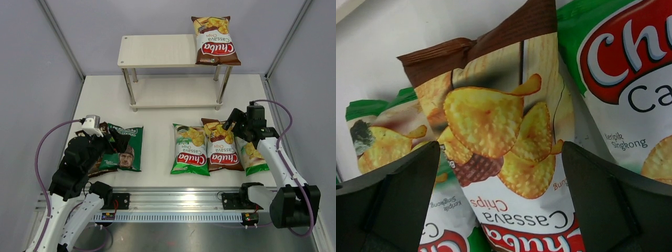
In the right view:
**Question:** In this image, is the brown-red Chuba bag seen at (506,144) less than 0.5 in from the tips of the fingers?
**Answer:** nope

